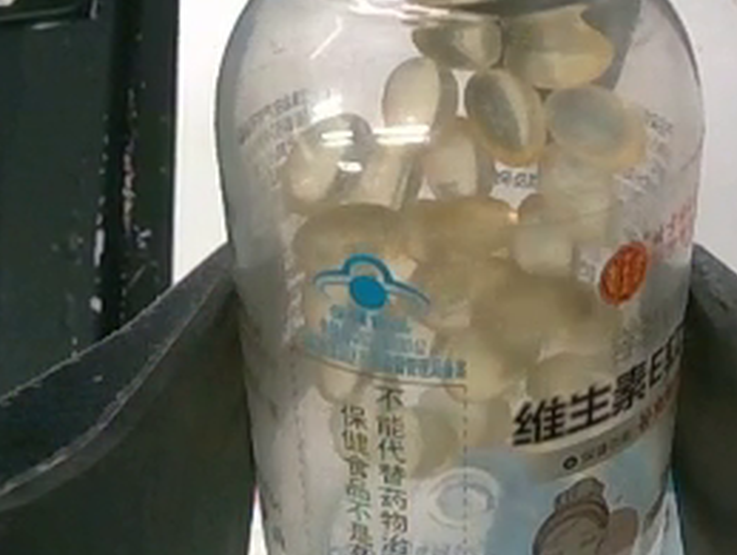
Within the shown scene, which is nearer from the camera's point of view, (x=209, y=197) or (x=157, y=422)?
(x=157, y=422)

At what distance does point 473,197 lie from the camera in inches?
4.22

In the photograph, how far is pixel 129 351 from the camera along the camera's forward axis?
10.7 cm

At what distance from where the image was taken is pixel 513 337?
0.358ft

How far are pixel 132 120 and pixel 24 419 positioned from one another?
0.418 meters

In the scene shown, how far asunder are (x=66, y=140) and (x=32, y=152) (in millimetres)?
15

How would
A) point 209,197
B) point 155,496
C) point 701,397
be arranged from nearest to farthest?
point 155,496 < point 701,397 < point 209,197

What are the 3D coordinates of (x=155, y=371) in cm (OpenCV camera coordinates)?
(-1.9, 0.8, 10.2)

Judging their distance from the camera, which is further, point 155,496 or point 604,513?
point 604,513

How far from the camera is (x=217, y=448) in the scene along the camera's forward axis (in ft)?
0.378

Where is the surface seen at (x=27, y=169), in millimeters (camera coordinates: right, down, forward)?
(-145, -47, 487)

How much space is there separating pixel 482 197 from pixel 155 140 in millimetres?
400

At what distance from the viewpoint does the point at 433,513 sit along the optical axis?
0.116m

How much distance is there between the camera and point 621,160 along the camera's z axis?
0.371 ft

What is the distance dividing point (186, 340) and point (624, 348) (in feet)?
0.143

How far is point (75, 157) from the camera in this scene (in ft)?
1.593

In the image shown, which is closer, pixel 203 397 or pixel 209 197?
pixel 203 397

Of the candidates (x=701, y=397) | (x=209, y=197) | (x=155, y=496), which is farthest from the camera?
(x=209, y=197)

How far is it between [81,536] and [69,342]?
1.299ft

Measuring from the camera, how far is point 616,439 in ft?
0.380

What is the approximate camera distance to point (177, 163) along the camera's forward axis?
1.585ft

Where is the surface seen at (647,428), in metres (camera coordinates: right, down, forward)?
(0.030, 0.016, 0.120)

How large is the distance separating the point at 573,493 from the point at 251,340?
1.46 inches
